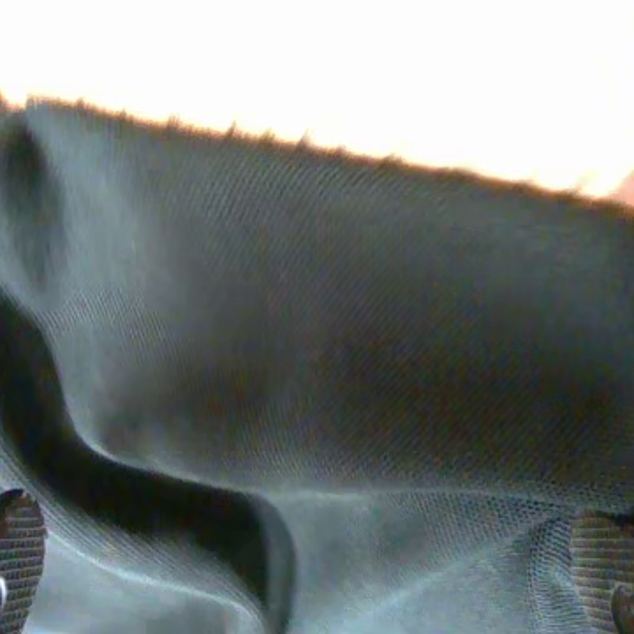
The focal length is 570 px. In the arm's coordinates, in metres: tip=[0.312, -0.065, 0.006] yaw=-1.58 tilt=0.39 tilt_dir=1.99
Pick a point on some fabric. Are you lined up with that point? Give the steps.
Fabric: pixel (312, 367)
Where the gripper would land: (336, 463)
Offset right in the picture ~ -0.006 m
Offset up in the picture ~ 0.018 m
Picture right, in the arm's axes = (cos(yaw), sin(yaw)) = (cos(-1.58), sin(-1.58)) = (-0.009, -1.000)
Picture up, in the arm's axes = (-sin(yaw), cos(yaw)) = (1.000, -0.009)
Move = offset right * picture right + offset up * picture up = -0.006 * (-0.009, -1.000) + 0.018 * (1.000, -0.009) = (0.018, 0.006) m
New position = tip + move = (0.312, -0.065) + (0.018, 0.006) = (0.330, -0.059) m
Length of the move = sqrt(0.018**2 + 0.006**2) = 0.019 m
Lined up (within 0.02 m)? 0.019 < 0.02, so yes
